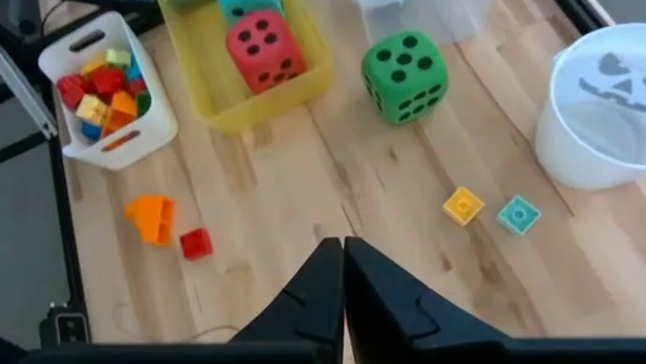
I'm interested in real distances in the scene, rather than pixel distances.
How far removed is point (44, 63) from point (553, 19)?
0.707 m

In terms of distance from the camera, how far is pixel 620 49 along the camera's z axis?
0.423m

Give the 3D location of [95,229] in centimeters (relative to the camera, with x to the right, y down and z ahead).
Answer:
(-31.8, 6.7, 56.0)

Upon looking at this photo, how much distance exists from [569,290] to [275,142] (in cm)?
38.3

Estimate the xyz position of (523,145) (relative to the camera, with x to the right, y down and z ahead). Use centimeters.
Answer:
(23.6, -4.3, 49.3)

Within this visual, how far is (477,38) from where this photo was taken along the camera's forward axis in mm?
549

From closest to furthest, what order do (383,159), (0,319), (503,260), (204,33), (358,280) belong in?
(358,280) < (503,260) < (383,159) < (204,33) < (0,319)

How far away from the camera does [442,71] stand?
18.14 inches

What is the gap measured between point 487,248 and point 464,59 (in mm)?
247

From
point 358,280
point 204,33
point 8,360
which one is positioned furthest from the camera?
point 8,360

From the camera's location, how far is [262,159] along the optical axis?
548 mm

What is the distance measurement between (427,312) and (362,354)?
0.086ft

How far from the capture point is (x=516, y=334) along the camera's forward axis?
1.411 ft

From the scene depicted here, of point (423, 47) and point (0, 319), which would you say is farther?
point (0, 319)

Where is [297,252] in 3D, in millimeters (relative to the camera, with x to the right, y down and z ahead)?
(-31, 86, 499)

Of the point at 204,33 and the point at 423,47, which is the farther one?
the point at 204,33

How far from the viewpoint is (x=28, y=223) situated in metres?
1.581

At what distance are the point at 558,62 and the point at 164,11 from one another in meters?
0.504

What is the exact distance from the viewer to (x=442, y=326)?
2.44 inches

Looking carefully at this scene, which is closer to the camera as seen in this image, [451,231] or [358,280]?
[358,280]

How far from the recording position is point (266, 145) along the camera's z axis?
554 mm

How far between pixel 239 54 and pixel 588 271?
46.3cm

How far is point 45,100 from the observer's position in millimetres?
637
